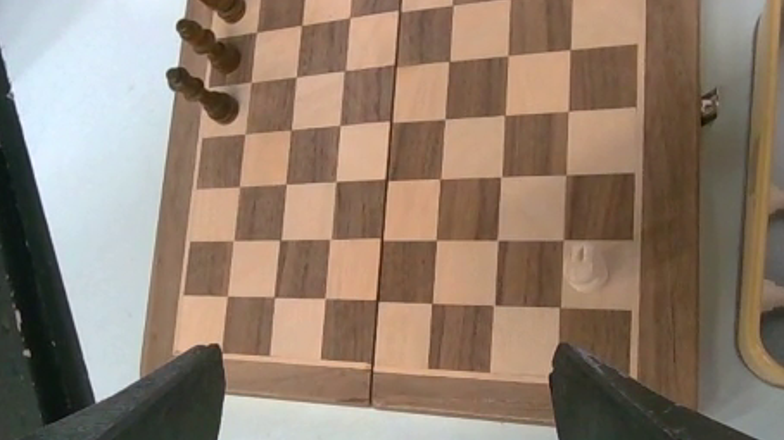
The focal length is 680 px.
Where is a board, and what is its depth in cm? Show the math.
Position in the image: (455, 107)
Edge pixels: (192, 143), (693, 143)
Size in the image = 693 - 192 = 501 px
Real size: about 26.3 cm
Distance from the camera = focal length * real size / size in the image = 680 * 26.3 / 501 = 35.7 cm
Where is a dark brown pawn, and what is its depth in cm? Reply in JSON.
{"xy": [220, 106], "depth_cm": 36.9}
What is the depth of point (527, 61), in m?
0.321
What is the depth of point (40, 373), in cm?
43.9
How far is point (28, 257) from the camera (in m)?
0.472
